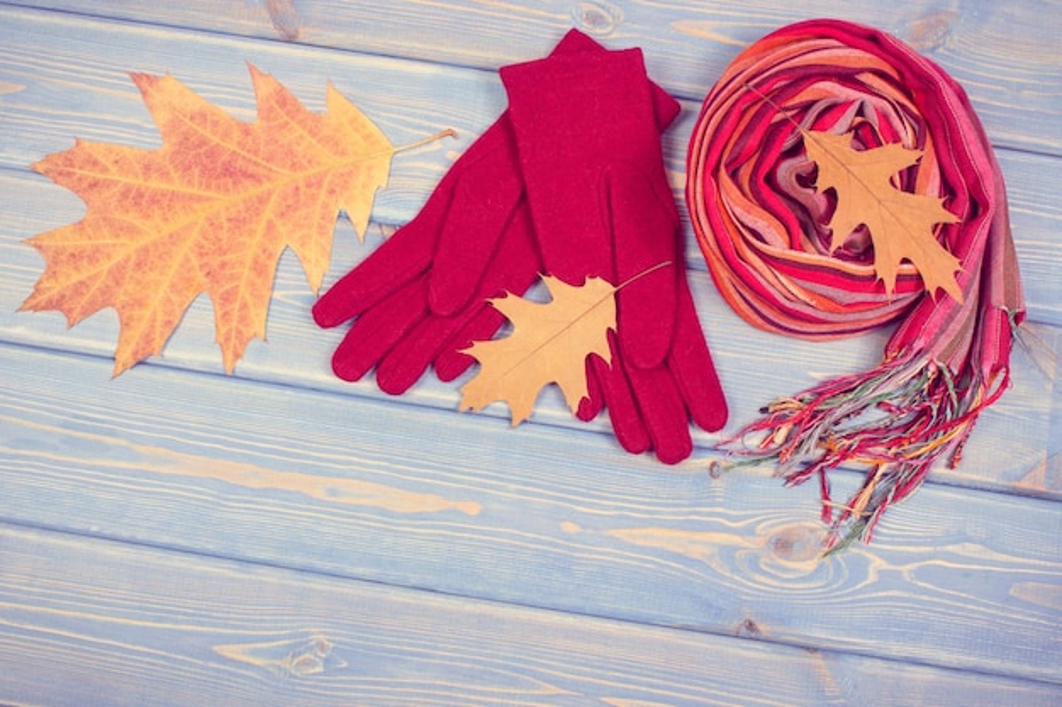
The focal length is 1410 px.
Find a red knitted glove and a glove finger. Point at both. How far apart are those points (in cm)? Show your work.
Red knitted glove: pixel (616, 239), depth ≈ 77.5 cm
Glove finger: pixel (643, 265), depth ≈ 77.4 cm
Gap across the image ≈ 2.0 cm
Depth gap = 77.5 - 77.4 = 0.1 cm
Total distance = √(gap across the image² + depth gap²) = √(2.0² + 0.1²) = 2.0 cm
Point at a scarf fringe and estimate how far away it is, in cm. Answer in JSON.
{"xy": [869, 436], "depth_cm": 77.6}
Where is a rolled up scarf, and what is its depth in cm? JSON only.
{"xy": [845, 280], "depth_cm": 74.3}
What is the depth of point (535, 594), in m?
0.783
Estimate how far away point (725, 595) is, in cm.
78.5
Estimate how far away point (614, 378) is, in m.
0.771
